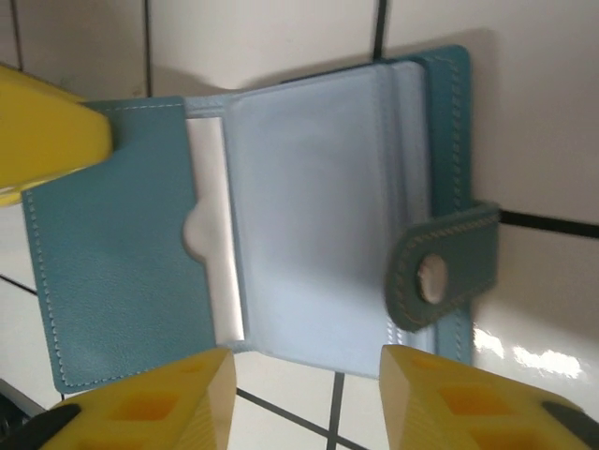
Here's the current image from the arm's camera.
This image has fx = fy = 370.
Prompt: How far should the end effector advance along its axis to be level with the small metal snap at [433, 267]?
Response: 1.0 centimetres

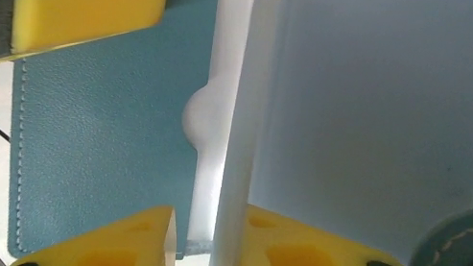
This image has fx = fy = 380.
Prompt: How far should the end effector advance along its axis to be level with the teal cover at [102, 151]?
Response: 3.0 centimetres

